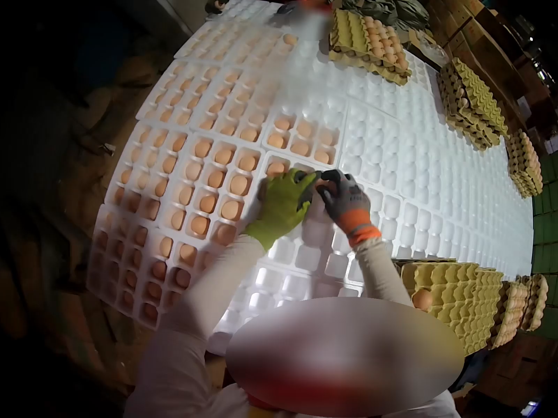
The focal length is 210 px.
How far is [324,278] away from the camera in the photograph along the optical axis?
448mm

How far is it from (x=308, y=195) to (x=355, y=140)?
0.223m

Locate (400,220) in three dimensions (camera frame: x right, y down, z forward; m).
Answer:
(0.309, 0.031, 0.485)

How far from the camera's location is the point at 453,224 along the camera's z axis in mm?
513

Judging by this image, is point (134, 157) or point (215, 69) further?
point (215, 69)

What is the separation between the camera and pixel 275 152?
474 millimetres

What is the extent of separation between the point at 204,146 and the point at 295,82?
308 mm

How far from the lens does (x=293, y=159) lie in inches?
18.66

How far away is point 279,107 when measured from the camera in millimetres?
504

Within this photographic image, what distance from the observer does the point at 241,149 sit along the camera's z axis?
0.470 meters

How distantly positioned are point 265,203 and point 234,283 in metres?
0.155

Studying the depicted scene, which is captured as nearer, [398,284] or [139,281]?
[398,284]

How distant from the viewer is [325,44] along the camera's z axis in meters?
0.539

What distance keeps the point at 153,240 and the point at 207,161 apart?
0.716ft

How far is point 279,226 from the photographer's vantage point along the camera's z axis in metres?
0.370

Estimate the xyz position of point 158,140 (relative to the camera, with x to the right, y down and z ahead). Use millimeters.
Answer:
(-312, -175, 469)

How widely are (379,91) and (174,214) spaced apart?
2.266 ft

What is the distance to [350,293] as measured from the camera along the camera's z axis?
1.610 ft

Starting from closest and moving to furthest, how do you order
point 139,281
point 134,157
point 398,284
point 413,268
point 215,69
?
point 398,284 < point 413,268 < point 139,281 < point 134,157 < point 215,69

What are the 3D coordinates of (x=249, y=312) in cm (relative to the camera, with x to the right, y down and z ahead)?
(-6.3, 22.2, 41.7)

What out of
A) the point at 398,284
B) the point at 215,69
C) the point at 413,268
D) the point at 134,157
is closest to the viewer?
the point at 398,284

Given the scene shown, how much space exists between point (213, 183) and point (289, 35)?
57.4 centimetres

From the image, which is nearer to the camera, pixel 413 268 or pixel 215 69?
pixel 413 268
